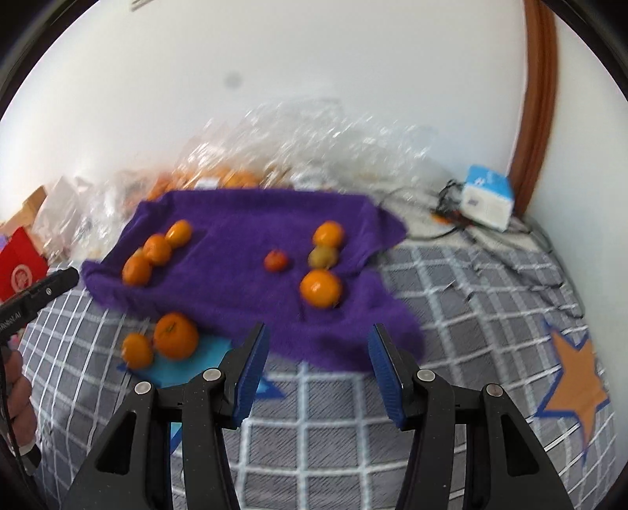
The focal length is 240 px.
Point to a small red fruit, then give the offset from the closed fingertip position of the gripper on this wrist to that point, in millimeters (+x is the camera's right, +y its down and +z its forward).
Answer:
(275,261), offset (-45, -42, 115)

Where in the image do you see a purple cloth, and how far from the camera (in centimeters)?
[236,250], 28.0 centimeters

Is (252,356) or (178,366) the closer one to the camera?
(252,356)

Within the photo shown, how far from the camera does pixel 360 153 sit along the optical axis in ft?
1.168

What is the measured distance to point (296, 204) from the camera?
1.058 feet

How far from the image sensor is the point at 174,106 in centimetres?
34.9

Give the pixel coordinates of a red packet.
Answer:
(20, 270)

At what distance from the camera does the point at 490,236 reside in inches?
11.87

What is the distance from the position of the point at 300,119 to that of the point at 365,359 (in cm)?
38.5

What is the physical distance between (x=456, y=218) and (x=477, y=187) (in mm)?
65

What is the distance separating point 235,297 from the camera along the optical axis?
23.1 cm

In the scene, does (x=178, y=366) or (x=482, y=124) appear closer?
(x=178, y=366)

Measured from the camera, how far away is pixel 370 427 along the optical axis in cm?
14.7

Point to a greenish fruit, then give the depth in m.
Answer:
(324,257), 0.241 m

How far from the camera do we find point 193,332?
184 millimetres

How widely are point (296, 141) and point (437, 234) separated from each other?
0.885 feet

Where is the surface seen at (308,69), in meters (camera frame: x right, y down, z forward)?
(-0.017, -0.345, 0.319)

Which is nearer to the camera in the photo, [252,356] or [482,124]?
[252,356]

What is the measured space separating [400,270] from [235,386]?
224 millimetres

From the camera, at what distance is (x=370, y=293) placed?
193 millimetres

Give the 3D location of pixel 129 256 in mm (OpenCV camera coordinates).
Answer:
(-265, -15, 264)
